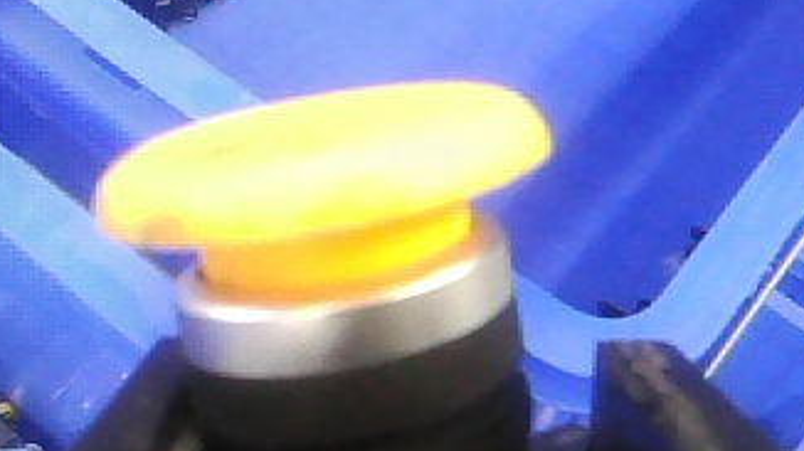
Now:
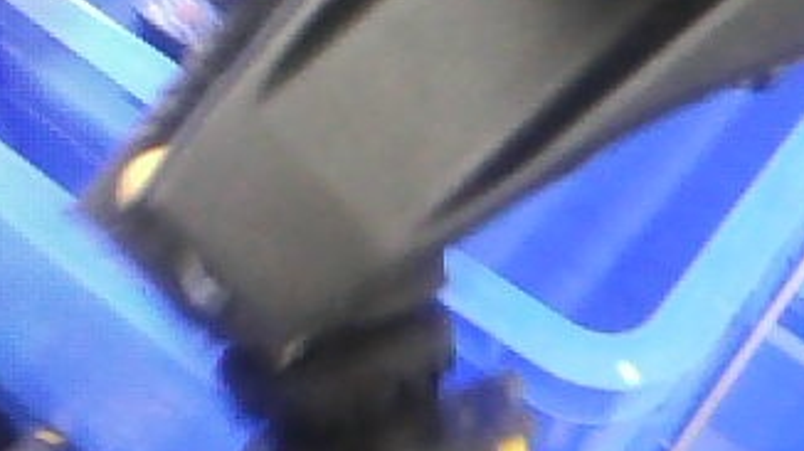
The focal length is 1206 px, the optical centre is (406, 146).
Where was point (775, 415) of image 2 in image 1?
[761, 373]
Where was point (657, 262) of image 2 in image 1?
[652, 228]
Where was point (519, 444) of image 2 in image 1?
moved
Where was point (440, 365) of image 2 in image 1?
moved
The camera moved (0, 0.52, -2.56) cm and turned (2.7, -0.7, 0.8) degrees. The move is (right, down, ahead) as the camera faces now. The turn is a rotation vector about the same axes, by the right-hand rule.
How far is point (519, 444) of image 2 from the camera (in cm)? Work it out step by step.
In image 1: it moved, so can't triangulate
Depth by eye ≈ 16.5 cm
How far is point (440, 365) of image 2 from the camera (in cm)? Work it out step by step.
In image 1: it moved, so can't triangulate
Depth by eye ≈ 17.2 cm
